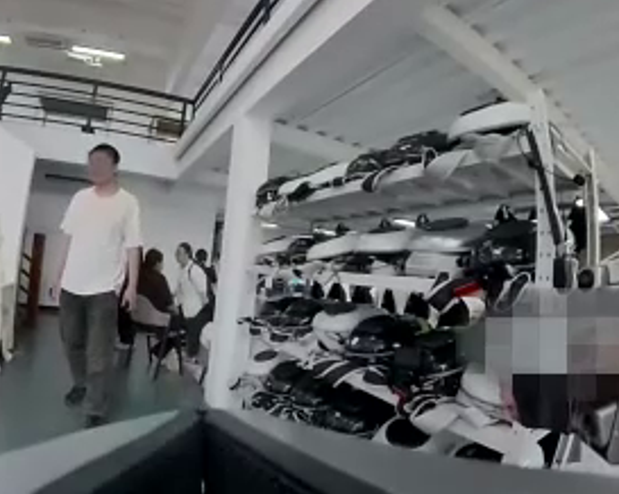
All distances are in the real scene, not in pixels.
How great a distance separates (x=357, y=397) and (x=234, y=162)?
200.1cm

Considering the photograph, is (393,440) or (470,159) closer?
(470,159)

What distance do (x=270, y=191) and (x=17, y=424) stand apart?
235.5 centimetres

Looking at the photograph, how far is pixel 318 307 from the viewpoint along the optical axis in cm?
217.6

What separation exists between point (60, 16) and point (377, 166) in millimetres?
8054

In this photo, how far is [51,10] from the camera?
4966 mm

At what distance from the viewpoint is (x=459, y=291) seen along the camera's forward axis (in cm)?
108.8

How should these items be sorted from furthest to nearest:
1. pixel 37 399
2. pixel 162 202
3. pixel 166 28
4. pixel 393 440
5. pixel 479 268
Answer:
pixel 166 28 > pixel 162 202 > pixel 37 399 > pixel 393 440 > pixel 479 268

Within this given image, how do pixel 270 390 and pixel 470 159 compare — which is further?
pixel 270 390

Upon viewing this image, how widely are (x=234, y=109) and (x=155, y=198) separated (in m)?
3.078

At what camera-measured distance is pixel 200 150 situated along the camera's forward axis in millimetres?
3799

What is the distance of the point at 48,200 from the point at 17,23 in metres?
4.850

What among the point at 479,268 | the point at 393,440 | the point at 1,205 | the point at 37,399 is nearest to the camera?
the point at 479,268

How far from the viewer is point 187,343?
3.108 meters

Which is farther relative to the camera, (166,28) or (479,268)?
(166,28)

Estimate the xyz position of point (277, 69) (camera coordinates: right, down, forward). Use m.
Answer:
(-0.170, -1.235, 2.245)

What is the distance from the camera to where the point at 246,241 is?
8.471 ft

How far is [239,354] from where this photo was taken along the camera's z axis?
2546 mm

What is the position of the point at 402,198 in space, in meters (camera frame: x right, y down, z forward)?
(0.516, -0.265, 1.948)

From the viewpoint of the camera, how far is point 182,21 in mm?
6227

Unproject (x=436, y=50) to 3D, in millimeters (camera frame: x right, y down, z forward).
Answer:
(912, -1289, 2194)

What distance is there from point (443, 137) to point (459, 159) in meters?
0.252

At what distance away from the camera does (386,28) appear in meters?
1.688
